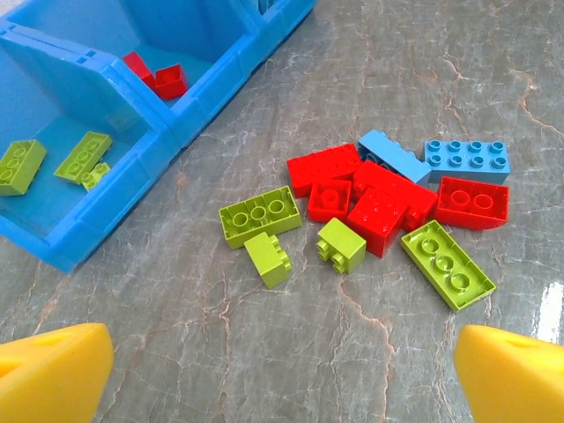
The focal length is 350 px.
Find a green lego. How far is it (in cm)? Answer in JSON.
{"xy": [270, 213], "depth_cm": 29.3}
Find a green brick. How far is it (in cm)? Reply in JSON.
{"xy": [461, 282], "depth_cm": 24.6}
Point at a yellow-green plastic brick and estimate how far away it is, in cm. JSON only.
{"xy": [269, 257], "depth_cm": 25.9}
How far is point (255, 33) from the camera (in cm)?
36.8
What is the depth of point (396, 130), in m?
0.338
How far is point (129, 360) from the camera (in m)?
0.267
